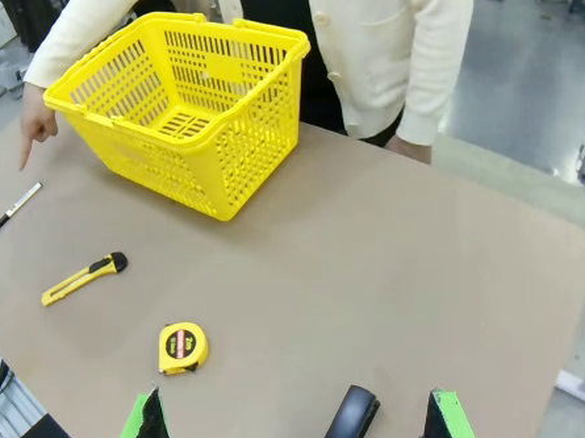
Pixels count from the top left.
The distance from the camera to point (569,153) exceeds that to point (87,276) by 125.7 cm.
As the crow flies, point (204,283) to point (569,153) is 192.2 cm.
In camera coordinates, point (74,392) has a depth of 53.8 cm.
Between point (438,365) and point (572,83), the object deeper in the scene is point (572,83).
Of the two, point (572,100) and point (204,283), the farther is point (572,100).
